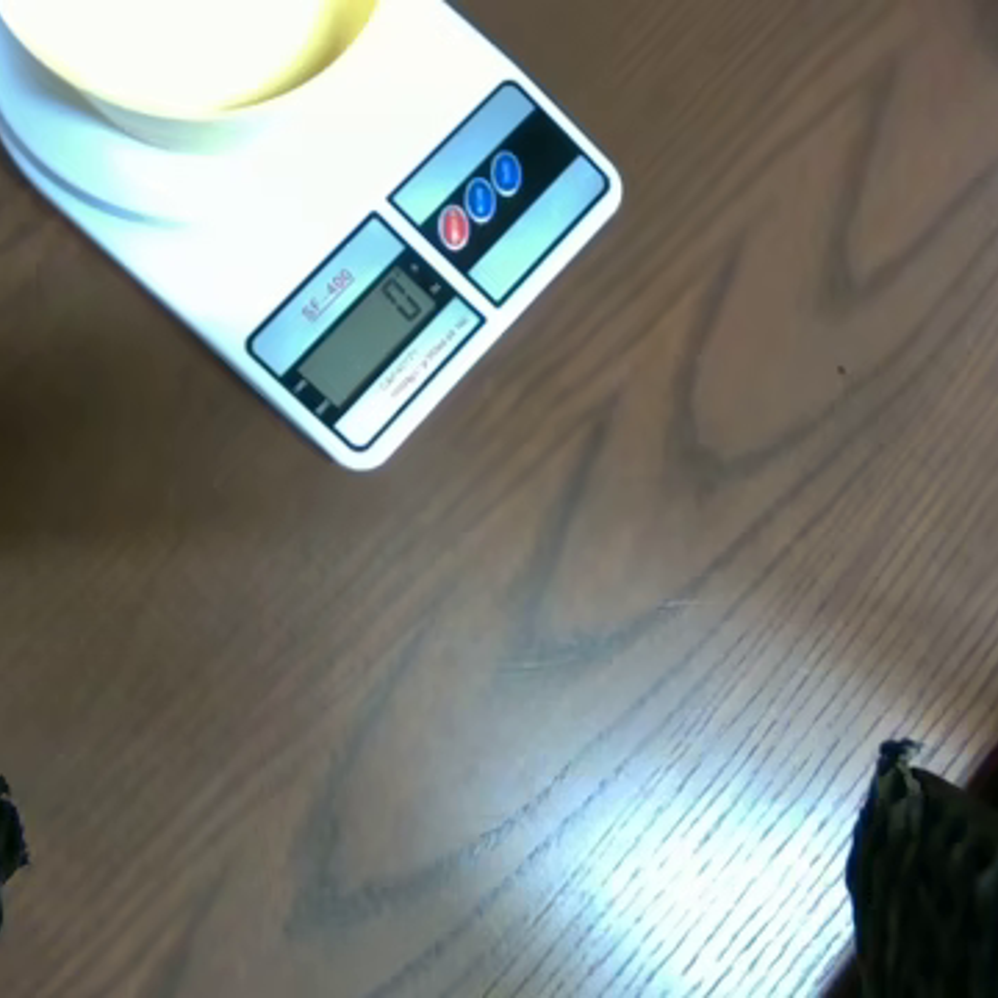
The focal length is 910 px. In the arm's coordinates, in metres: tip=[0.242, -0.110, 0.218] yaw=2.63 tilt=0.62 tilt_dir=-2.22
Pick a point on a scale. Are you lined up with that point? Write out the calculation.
Scale: at (378, 306)
Going straight down, the gripper lands at: (374, 698)
Error right in the image ≈ -0.003 m
Error up in the image ≈ 0.136 m
Image right, in the arm's axes = (cos(yaw), sin(yaw)) = (cos(2.63), sin(2.63)) = (-0.872, 0.490)
Image up, in the arm's axes = (-sin(yaw), cos(yaw)) = (-0.490, -0.872)
Move = error right · image right + error up · image up = -0.003 · (-0.872, 0.490) + 0.136 · (-0.490, -0.872) = (-0.064, -0.120) m
Target = tip + move = (0.242, -0.110) + (-0.064, -0.120) = (0.178, -0.230) m
Distance to move = √((-0.064)² + (-0.120)²) = 0.136 m
Lined up (within 0.02 m)? 0.136 ≥ 0.02, so no
